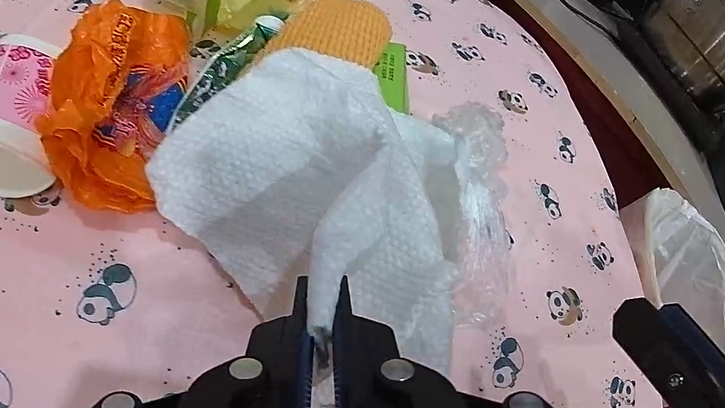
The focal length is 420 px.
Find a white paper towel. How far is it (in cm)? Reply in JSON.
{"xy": [296, 172], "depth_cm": 17.2}
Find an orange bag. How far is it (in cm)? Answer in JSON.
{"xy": [120, 74], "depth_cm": 21.0}
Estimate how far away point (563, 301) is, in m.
0.247
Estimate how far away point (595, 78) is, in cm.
44.8
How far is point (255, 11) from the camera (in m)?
0.253
